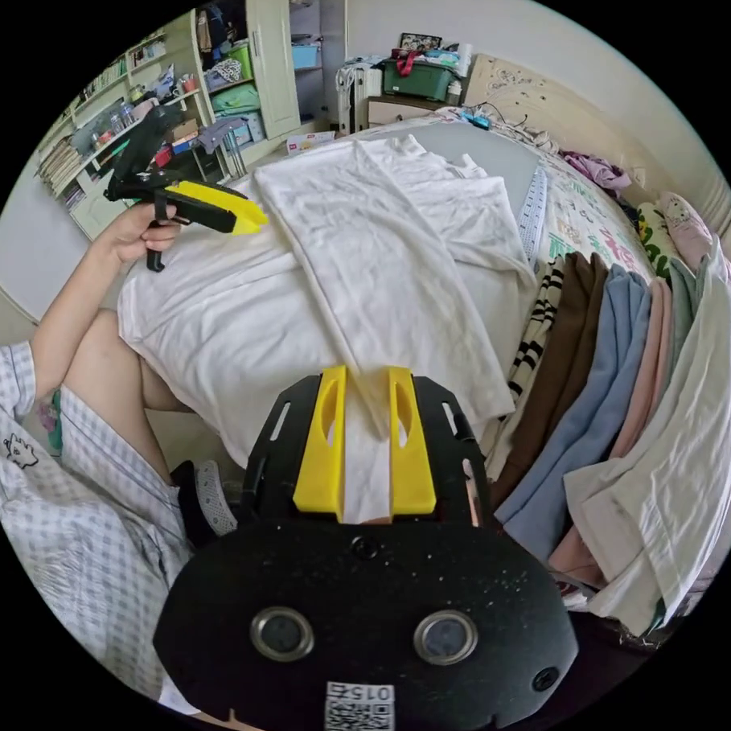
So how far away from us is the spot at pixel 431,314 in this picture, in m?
I'd estimate 0.226 meters.
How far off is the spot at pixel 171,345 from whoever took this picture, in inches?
Close to 8.4 inches.
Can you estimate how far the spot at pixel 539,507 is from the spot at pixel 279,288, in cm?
Straight line: 34.5 centimeters.
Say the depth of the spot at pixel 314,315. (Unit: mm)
Close to 222 millimeters.
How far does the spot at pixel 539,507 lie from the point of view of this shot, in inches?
Depth: 5.7 inches.
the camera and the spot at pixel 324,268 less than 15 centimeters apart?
No
